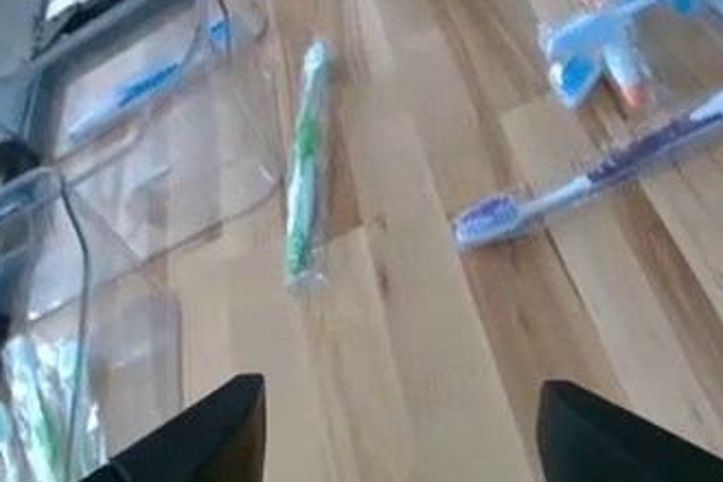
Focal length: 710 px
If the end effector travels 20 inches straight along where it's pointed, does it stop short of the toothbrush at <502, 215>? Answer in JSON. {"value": false}
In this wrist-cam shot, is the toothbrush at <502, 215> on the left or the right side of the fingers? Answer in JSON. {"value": "right"}
